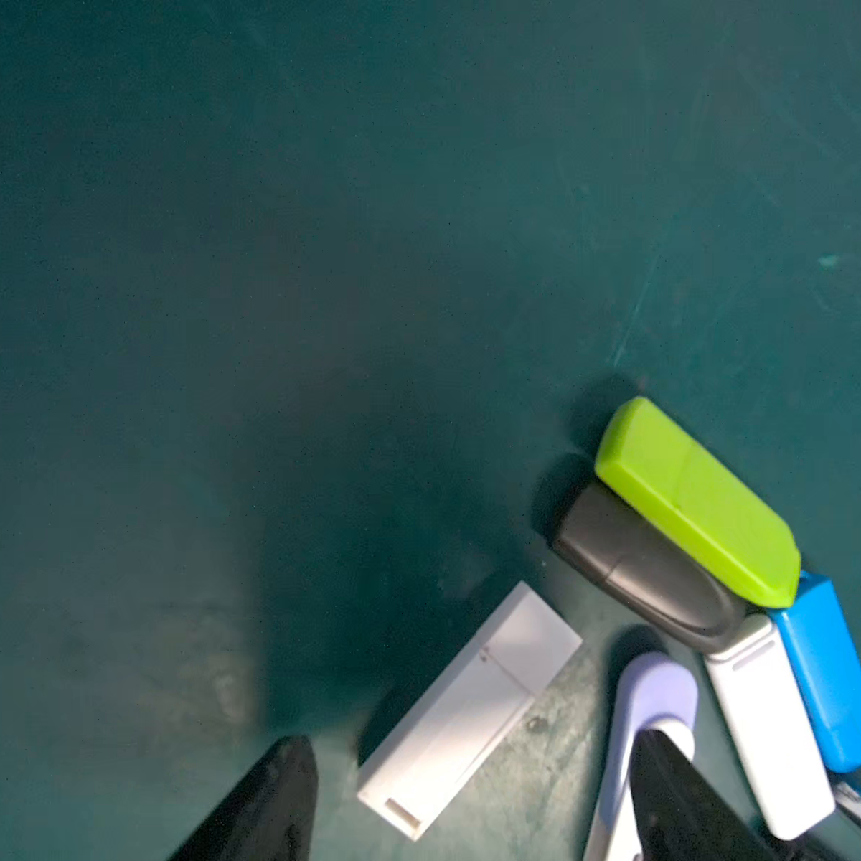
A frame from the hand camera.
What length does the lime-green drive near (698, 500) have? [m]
Around 0.057 m, longest side.
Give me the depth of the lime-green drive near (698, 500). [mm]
Looks like 102 mm.
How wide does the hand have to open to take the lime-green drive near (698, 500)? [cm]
Somewhere near 2.0 cm.
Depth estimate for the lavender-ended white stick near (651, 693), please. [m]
0.112 m from the camera.
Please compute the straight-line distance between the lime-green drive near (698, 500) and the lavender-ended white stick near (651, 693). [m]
Just about 0.044 m.
